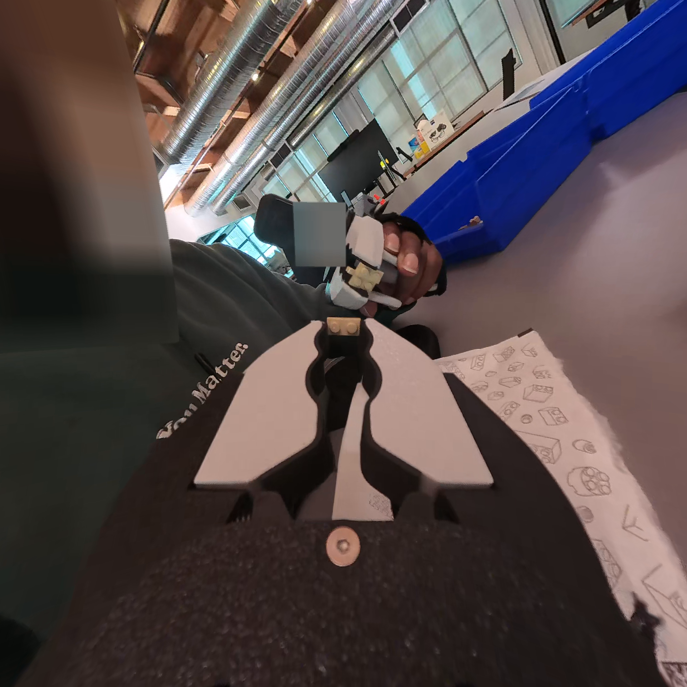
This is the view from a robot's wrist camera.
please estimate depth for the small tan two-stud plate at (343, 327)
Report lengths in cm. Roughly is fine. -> Approximately 13cm.
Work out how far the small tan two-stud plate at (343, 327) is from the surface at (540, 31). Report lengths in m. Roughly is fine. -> Approximately 7.63m.
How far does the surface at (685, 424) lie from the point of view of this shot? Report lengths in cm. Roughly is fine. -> Approximately 14cm.
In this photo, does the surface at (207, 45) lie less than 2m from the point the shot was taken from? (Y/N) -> N.
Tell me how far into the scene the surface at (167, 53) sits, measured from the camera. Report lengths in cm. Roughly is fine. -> Approximately 317cm.
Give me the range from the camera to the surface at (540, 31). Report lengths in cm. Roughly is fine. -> Approximately 474cm.
